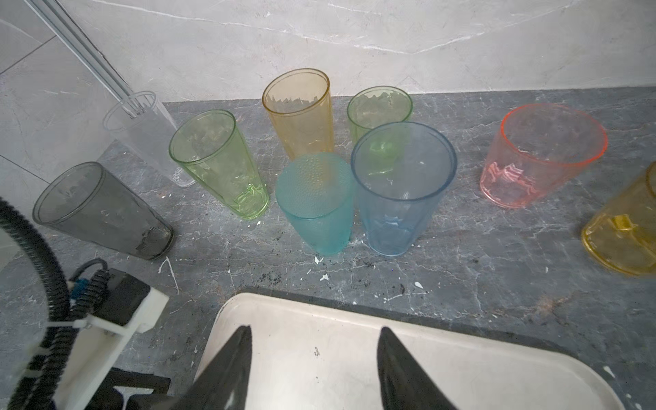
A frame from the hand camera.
**Question:** For this image, is the camera closer to point (456, 241) or not, when compared with point (67, 242)? Yes or no?
**Answer:** yes

**Question:** How far from the camera would you say point (265, 198) is? Tell me briefly.
**Answer:** Looks like 36.1 cm.

**Question:** Tell me the distance from the viewpoint to point (375, 319). Tell me briefly.
**Answer:** 25.7 cm or so.

